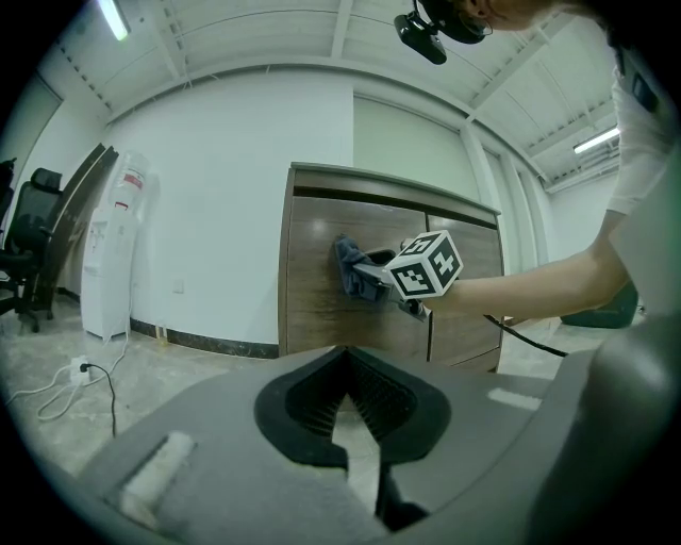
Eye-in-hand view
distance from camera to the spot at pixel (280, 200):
85.9 cm
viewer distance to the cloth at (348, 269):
34.0 cm
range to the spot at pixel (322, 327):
33.9 cm
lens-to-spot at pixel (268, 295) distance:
79.9 cm
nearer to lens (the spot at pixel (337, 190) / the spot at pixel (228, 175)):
the spot at pixel (337, 190)
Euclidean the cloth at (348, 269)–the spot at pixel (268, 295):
62.4 cm
